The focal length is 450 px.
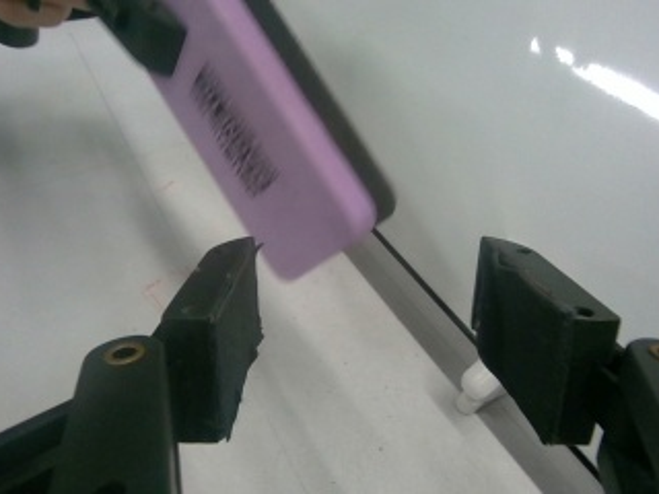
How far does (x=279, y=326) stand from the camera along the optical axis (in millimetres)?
223

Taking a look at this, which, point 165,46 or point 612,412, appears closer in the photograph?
point 612,412

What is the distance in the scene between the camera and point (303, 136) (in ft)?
0.454

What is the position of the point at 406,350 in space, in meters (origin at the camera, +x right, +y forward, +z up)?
(0.037, 0.217, -0.050)

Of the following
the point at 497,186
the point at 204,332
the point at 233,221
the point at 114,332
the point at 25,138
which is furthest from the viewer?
the point at 25,138

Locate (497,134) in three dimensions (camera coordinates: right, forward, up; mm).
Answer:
(73, 195, 49)

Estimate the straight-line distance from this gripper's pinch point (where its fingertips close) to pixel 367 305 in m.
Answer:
0.124

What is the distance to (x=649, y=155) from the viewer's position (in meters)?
0.157

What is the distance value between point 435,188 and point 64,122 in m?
0.282

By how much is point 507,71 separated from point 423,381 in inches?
5.64

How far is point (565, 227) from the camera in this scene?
0.565ft

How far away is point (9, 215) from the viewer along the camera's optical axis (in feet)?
0.873

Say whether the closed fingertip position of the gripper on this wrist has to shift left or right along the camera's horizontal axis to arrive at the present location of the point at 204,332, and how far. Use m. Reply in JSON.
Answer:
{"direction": "left", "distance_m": 0.028}

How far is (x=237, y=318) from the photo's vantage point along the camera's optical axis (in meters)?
0.084

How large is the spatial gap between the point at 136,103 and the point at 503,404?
0.333 m

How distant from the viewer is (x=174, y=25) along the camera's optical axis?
152 millimetres

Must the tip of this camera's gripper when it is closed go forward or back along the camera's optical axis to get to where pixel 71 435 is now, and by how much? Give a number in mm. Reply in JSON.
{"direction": "back", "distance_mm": 59}

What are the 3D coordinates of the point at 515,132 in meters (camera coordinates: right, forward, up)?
(0.079, 0.189, 0.048)

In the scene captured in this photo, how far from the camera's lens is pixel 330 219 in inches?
5.53

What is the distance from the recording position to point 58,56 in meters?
0.395

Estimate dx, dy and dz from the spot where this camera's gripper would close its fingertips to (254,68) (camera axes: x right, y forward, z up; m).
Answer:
(-0.032, 0.028, 0.063)

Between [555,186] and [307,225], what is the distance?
102 millimetres

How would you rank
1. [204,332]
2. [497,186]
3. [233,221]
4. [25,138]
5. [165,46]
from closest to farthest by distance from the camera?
[204,332] < [165,46] < [497,186] < [233,221] < [25,138]

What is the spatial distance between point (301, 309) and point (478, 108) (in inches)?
5.06

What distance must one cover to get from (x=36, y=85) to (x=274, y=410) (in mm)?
341

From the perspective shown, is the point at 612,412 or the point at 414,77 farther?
the point at 414,77
